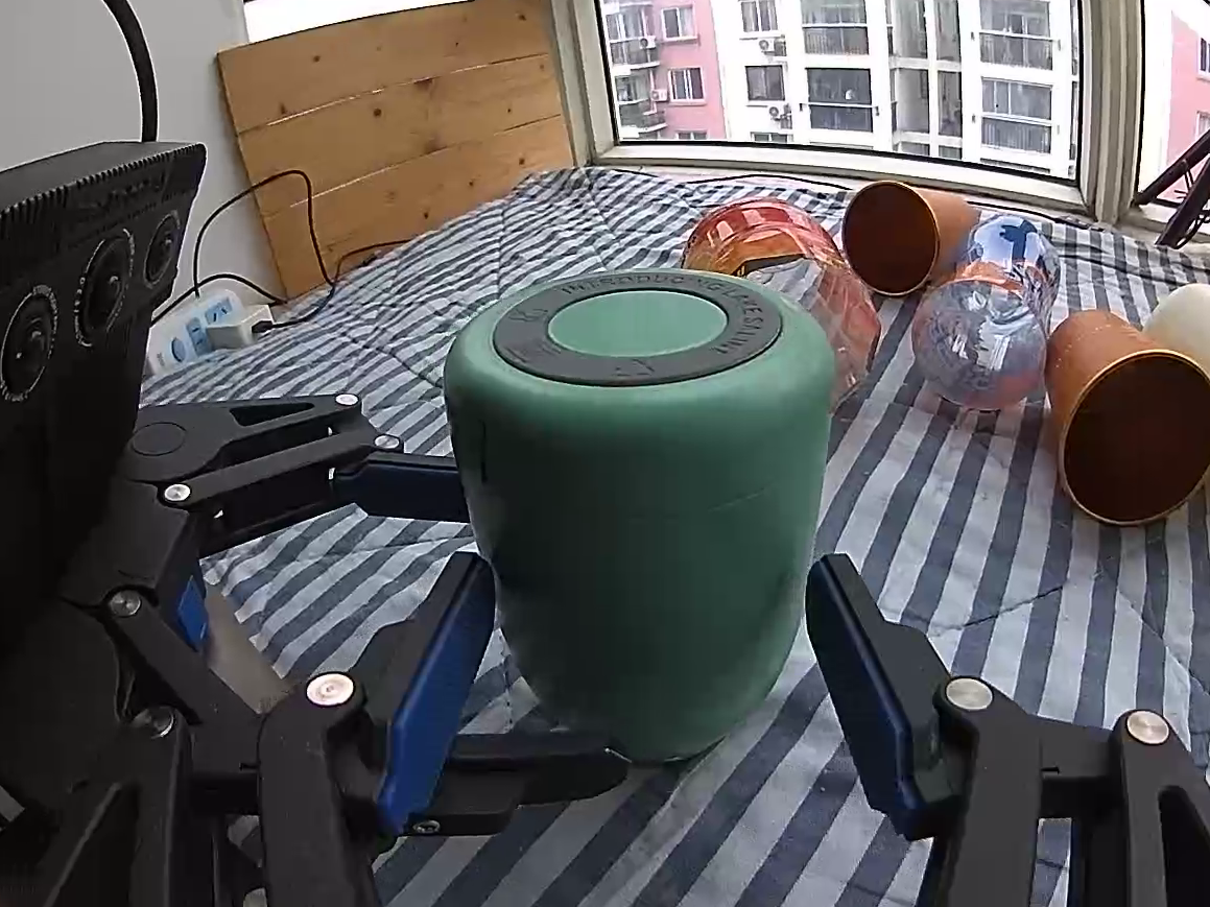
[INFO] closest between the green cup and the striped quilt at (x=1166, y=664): The green cup.
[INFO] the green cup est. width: 7 centimeters.
